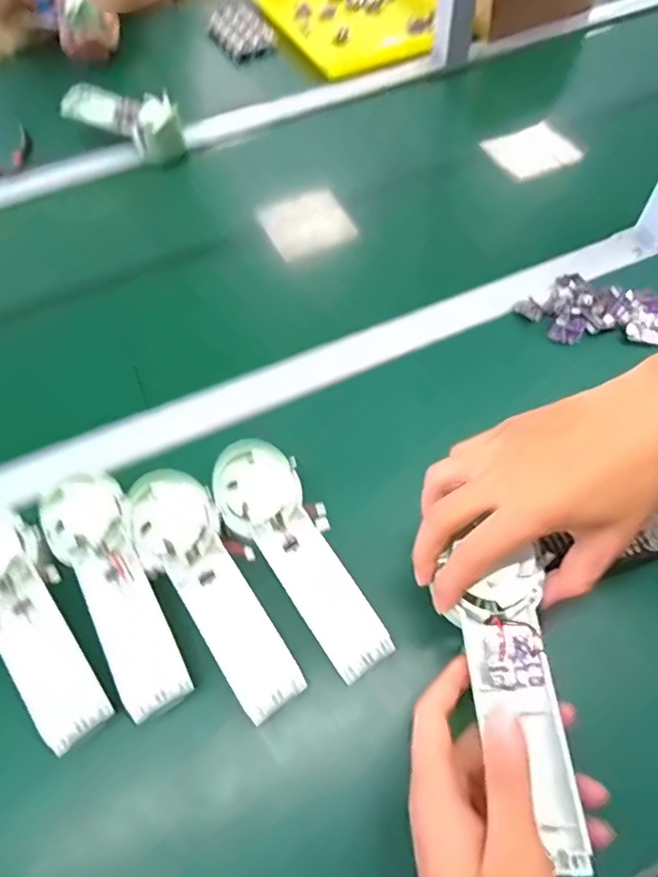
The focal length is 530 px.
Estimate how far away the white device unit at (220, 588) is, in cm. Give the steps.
Endpoints: (145, 474), (271, 716)
Real size ≈ 19.2 cm
Apparent size = √((271 − 145)² + (716 − 474)²) = 273 px
Depth = focal length × real size ÷ apparent size = 530 × 19.2 ÷ 273 = 37.3 cm
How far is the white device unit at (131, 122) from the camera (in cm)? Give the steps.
Endpoints: (60, 115), (182, 128)
Real size ≈ 16.2 cm
Apparent size = √((182 − 60)² + (128 − 115)²) = 123 px
Depth = focal length × real size ÷ apparent size = 530 × 16.2 ÷ 123 = 69.8 cm
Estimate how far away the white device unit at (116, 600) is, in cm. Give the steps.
Endpoints: (69, 478), (161, 709)
Real size ≈ 17.5 cm
Apparent size = √((161 − 69)² + (709 − 478)²) = 249 px
Depth = focal length × real size ÷ apparent size = 530 × 17.5 ÷ 249 = 37.2 cm
